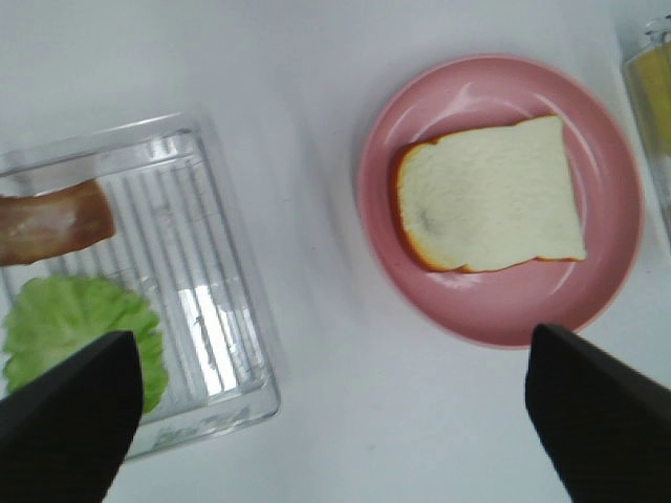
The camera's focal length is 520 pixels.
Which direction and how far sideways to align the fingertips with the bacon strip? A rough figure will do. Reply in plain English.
178 mm to the left, roughly.
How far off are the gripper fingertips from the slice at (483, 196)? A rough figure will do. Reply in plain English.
Close to 270 mm.
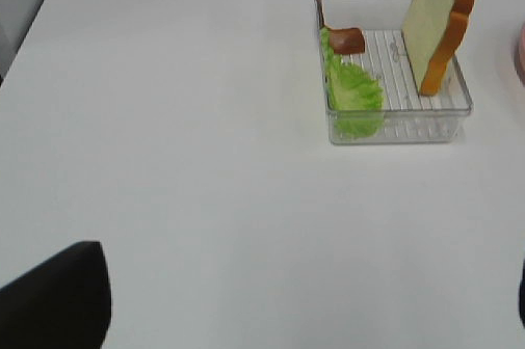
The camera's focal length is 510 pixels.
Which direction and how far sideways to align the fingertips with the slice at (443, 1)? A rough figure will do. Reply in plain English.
126 mm to the right, roughly.
